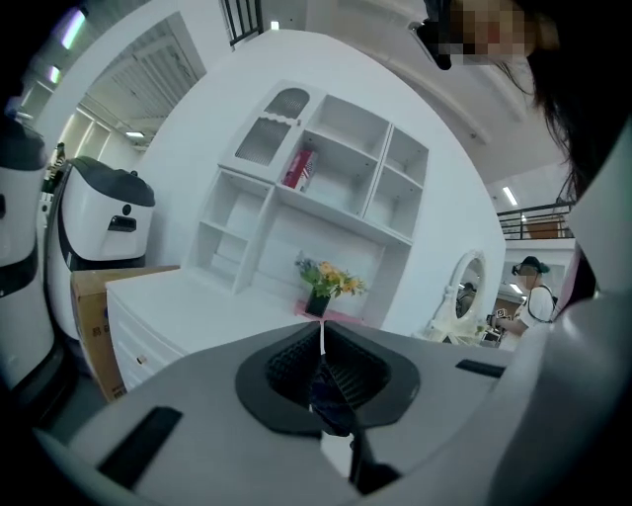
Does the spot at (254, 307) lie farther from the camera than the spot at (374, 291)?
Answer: No
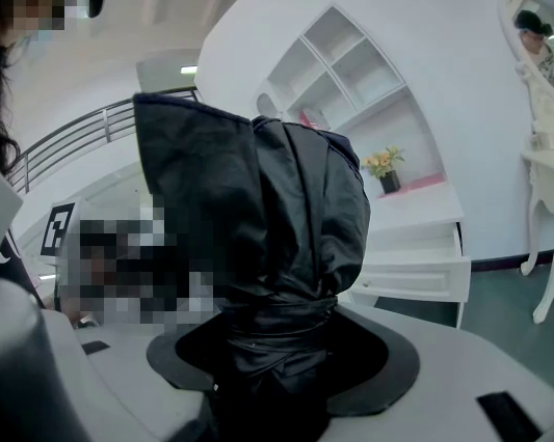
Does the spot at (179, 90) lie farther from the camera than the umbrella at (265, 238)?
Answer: Yes
